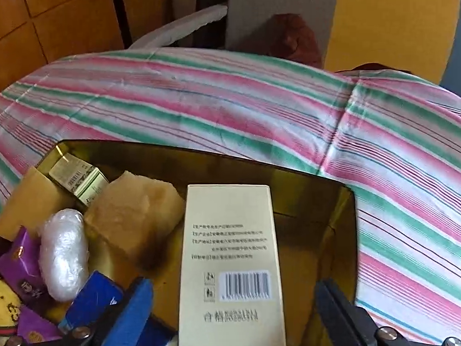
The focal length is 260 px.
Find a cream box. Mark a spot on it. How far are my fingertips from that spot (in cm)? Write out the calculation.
Where the fingertips would meet: at (235, 281), depth ≈ 12.9 cm
Cream box: at (232, 273), depth ≈ 12.4 cm
Forward = object depth - fingertip depth = 12.4 - 12.9 = -0.5 cm
Right of the fingertips ≈ -0.2 cm
Down from the fingertips ≈ -0.5 cm
Distance = √(forward² + right² + down²) = √((-0.5)² + (-0.2)² + (-0.5)²) = 0.7 cm
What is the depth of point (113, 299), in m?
0.138
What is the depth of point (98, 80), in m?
0.382
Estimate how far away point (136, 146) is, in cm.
19.4
